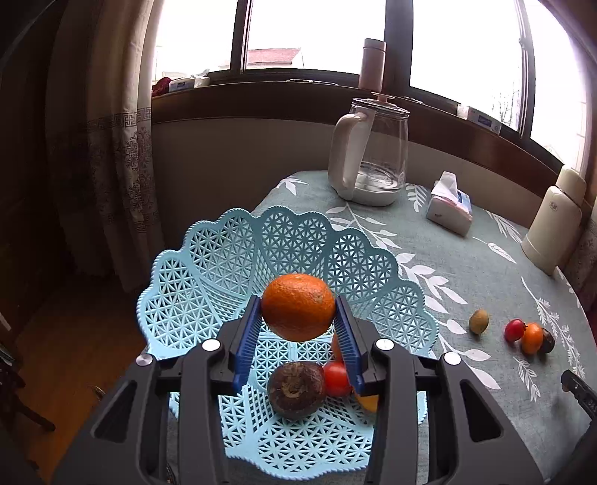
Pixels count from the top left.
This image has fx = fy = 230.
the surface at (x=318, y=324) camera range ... 10.7 cm
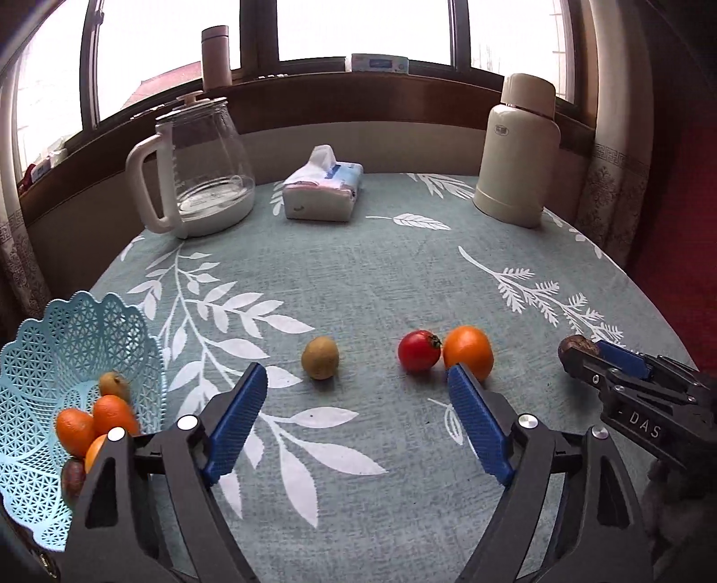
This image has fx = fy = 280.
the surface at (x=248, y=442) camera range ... 14.6 cm
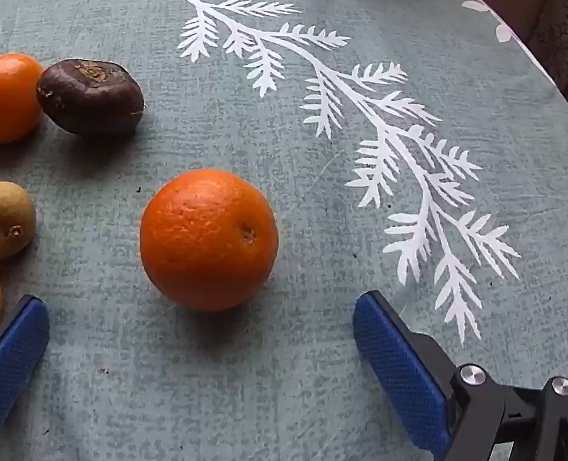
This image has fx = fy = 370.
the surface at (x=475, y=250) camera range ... 14.0 cm
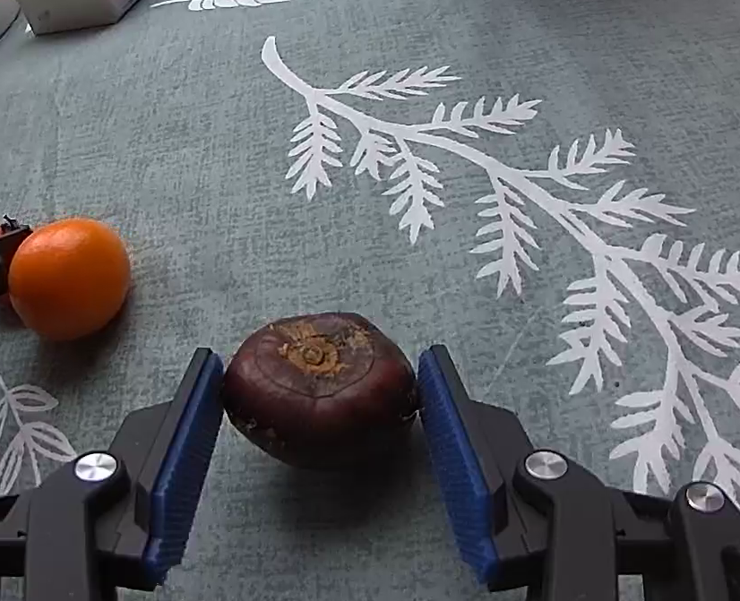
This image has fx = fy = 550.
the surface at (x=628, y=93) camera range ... 19.1 cm
